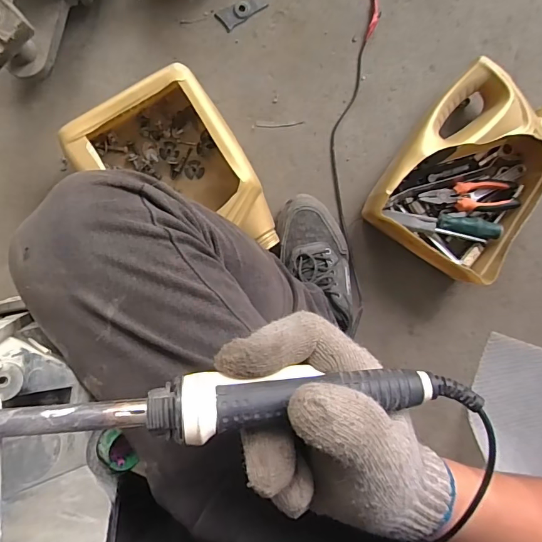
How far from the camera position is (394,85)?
0.666m

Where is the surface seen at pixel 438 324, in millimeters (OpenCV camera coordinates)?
(284, 90, 722)

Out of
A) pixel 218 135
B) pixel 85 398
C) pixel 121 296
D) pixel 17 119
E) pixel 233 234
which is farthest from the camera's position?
pixel 17 119

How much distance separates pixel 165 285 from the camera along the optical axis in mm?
263

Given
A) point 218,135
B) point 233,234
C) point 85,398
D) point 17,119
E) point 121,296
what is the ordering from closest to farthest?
1. point 121,296
2. point 85,398
3. point 233,234
4. point 218,135
5. point 17,119

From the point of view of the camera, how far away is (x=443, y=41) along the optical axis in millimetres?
665

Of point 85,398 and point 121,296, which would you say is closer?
point 121,296

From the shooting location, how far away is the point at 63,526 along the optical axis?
22.2cm

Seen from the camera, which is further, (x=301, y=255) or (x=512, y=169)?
(x=512, y=169)

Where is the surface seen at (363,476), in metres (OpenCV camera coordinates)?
(0.041, 0.091, 0.194)

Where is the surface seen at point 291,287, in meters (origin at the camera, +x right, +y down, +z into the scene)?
(0.021, 0.018, 0.453)

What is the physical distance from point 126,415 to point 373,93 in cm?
63.5

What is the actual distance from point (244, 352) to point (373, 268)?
1.725 ft

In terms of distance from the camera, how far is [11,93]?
2.054ft

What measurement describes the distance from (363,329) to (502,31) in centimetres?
54.9

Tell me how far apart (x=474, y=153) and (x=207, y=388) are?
0.628 meters

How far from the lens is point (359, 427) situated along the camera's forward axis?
183 millimetres

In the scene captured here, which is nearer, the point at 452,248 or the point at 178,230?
the point at 178,230

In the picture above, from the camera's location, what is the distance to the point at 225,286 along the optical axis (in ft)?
0.984

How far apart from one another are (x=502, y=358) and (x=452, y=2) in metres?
0.597

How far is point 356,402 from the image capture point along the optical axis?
0.620 feet

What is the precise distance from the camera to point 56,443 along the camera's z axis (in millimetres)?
268

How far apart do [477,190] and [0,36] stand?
691 millimetres
